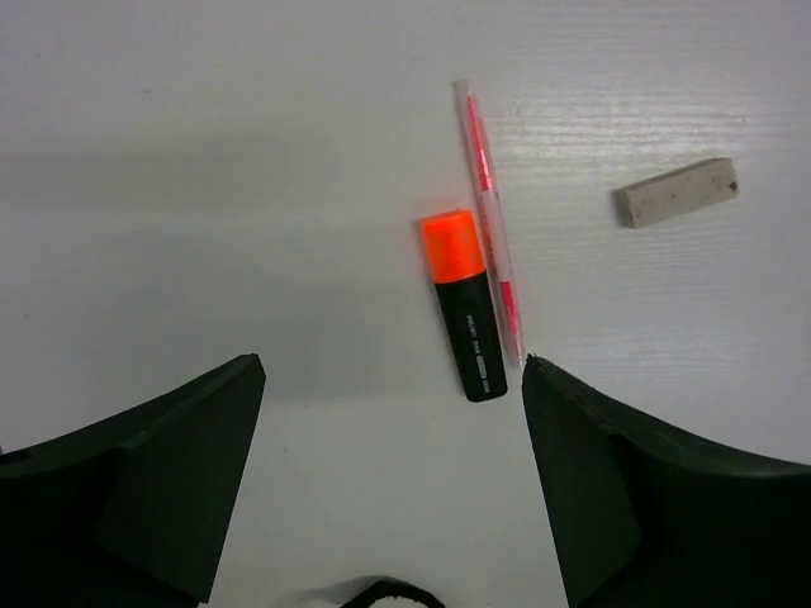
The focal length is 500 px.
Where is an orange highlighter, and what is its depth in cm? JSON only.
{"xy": [463, 304], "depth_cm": 25.5}
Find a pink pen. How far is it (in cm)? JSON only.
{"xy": [492, 228], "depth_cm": 25.4}
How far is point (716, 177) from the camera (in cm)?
24.8
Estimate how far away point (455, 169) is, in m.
0.25
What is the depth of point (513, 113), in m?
0.24
